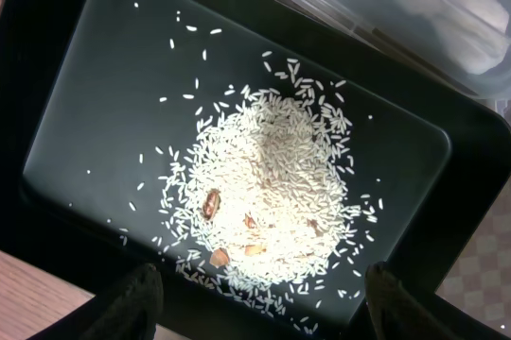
To land the fingertips on the black tray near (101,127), translate the gripper 10 cm left, 1 cm up and 12 cm forward.
